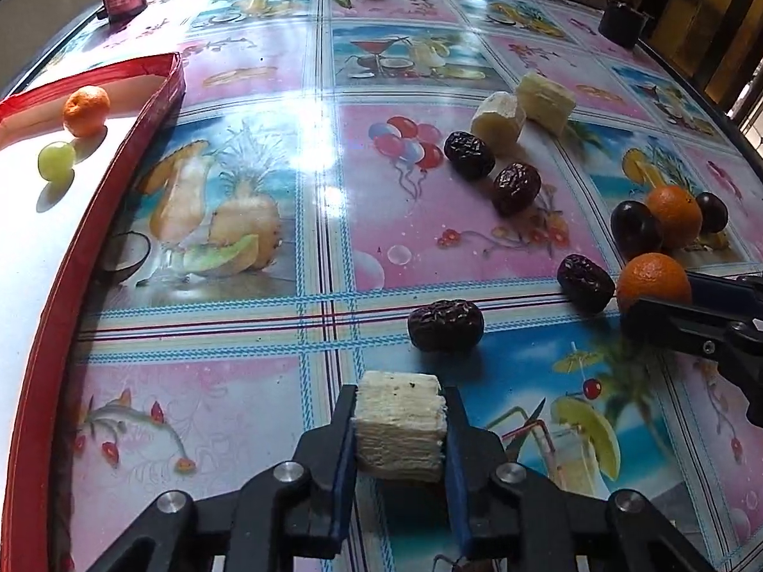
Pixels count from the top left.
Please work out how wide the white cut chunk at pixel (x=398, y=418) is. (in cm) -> It's about 2.4 cm across.
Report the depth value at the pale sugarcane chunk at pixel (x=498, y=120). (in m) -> The depth is 0.188 m.
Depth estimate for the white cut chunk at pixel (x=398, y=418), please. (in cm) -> Around 10.0 cm.
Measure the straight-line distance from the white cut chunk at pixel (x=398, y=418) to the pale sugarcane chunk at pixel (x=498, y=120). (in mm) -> Somewhere around 160 mm.
